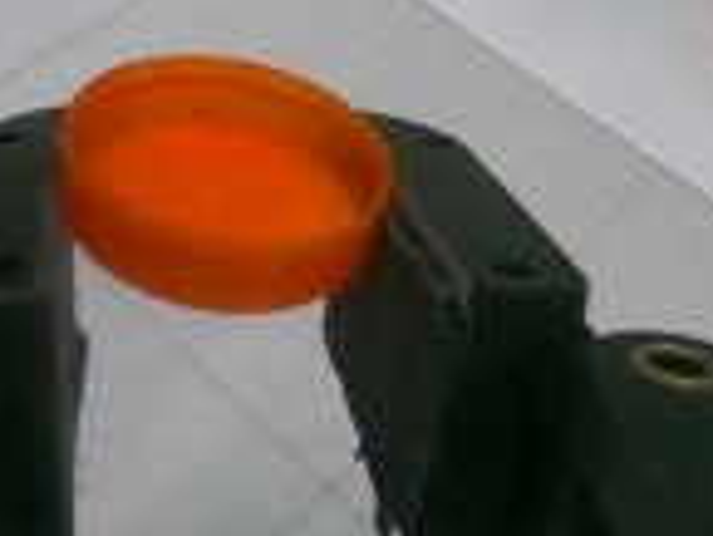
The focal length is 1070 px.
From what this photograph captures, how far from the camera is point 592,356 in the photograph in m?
0.084

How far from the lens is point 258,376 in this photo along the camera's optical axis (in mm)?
163

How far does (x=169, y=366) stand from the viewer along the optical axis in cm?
16.0

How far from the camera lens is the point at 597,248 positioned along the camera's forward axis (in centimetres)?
19.6

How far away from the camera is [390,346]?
98 millimetres

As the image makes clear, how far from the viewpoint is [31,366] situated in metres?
0.079

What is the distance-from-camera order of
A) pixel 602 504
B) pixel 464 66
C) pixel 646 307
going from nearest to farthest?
pixel 602 504
pixel 646 307
pixel 464 66

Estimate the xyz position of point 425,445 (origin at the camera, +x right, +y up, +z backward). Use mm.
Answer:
(5, -15, -90)

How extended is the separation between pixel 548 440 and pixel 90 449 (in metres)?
0.081

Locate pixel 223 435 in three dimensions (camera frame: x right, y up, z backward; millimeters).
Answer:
(-20, -25, -156)

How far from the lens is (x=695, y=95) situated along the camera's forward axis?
0.226 metres

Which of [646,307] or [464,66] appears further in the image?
[464,66]

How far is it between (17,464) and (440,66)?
150 millimetres

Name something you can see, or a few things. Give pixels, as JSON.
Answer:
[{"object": "orange cap", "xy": [223, 184]}]

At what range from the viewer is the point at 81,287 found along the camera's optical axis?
16.4 centimetres

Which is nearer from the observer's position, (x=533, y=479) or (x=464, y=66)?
(x=533, y=479)

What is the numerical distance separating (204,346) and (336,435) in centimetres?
2.4

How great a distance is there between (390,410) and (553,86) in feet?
0.437
